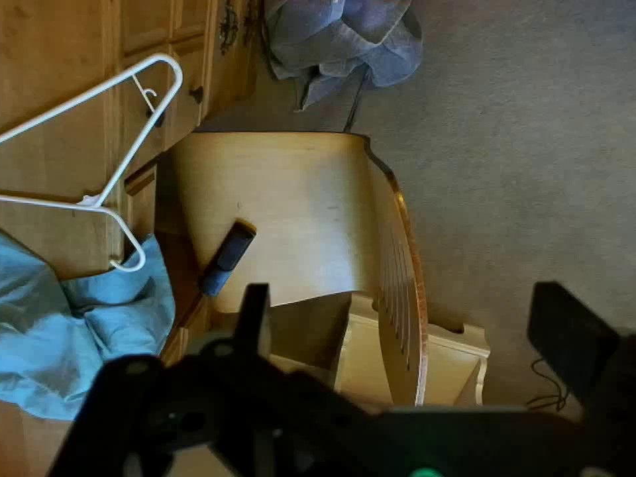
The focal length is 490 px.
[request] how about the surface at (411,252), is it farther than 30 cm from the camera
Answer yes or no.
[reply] Yes.
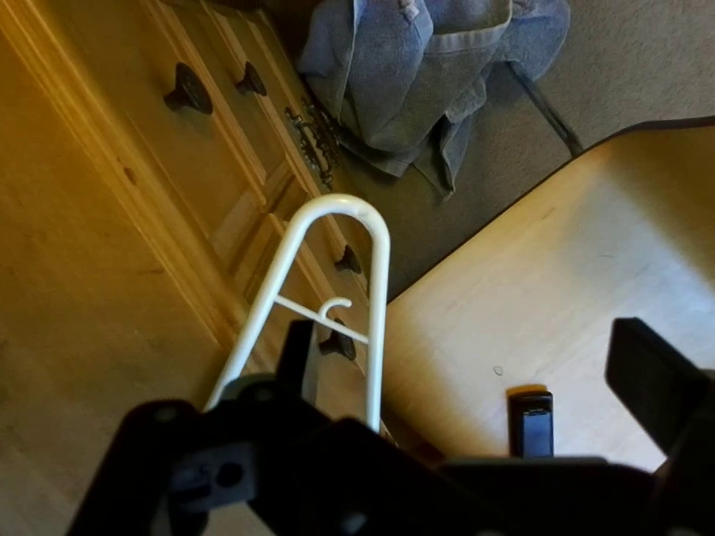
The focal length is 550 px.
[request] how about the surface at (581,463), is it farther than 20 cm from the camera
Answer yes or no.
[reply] No.
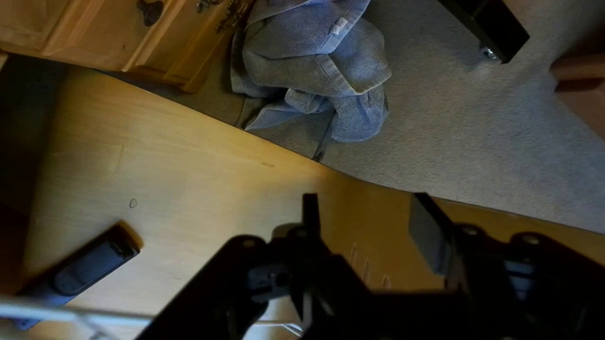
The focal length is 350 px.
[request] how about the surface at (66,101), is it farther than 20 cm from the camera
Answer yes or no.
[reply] Yes.
